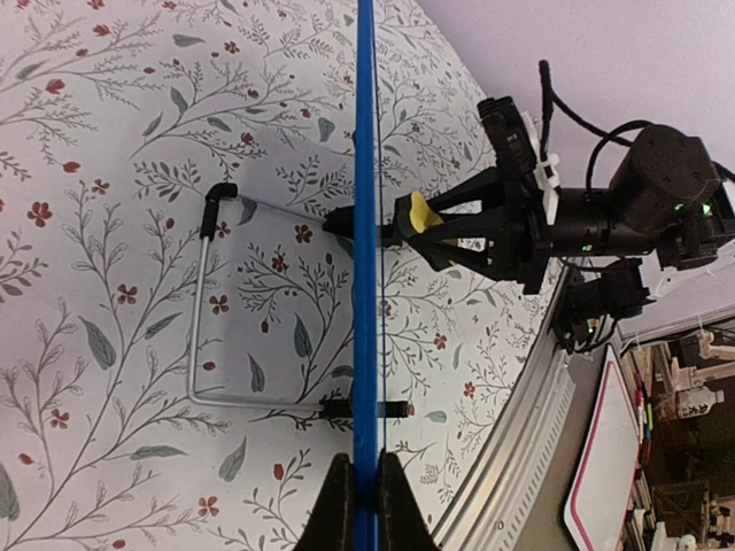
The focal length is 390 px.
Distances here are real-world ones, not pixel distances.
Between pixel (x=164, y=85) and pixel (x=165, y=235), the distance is 13.3 centimetres.
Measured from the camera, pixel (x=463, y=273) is 42.7 centimetres away.
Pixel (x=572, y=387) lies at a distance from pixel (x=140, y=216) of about 59.9 centimetres.
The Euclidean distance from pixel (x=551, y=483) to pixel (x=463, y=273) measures 31.0 centimetres.
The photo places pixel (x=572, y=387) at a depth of 53.0 centimetres.
